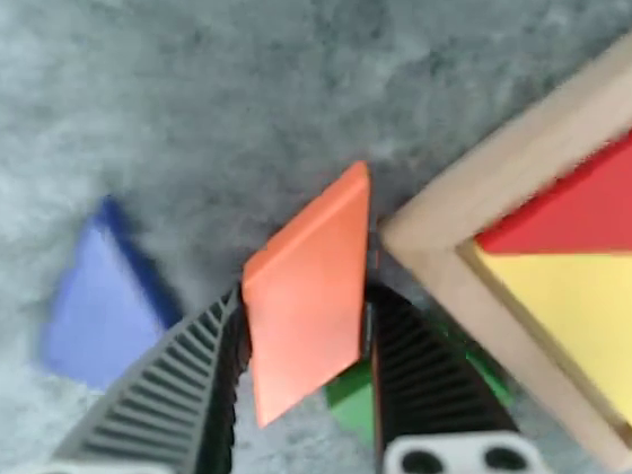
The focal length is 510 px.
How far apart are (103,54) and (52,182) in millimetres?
29

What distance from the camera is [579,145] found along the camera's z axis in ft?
0.316

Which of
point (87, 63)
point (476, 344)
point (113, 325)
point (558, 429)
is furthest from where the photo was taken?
point (558, 429)

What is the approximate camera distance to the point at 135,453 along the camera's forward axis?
78mm

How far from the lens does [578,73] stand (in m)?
0.097

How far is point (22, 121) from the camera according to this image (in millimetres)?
97

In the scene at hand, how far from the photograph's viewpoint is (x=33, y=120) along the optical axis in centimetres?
9.7

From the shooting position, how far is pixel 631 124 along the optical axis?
9.6 centimetres

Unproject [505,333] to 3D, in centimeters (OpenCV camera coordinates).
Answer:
(4.5, 2.3, 12.2)

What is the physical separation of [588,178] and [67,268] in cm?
11.2

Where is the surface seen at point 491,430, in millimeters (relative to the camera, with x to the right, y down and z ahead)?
(28, 31, 81)

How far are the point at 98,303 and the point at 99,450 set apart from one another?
3.9cm

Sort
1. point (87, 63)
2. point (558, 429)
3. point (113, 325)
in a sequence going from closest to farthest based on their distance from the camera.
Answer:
point (87, 63) → point (113, 325) → point (558, 429)

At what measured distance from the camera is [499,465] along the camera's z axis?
0.076 metres

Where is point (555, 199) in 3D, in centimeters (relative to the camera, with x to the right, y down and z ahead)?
(4.8, -0.8, 10.2)

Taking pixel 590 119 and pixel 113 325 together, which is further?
pixel 113 325

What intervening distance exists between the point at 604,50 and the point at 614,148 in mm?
19

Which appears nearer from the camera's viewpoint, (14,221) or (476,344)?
(14,221)

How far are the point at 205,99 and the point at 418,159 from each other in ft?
0.146

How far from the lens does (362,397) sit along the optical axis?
0.130 m

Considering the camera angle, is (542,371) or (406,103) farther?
(542,371)

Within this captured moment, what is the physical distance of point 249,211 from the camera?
110 millimetres

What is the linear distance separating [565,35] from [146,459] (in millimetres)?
102
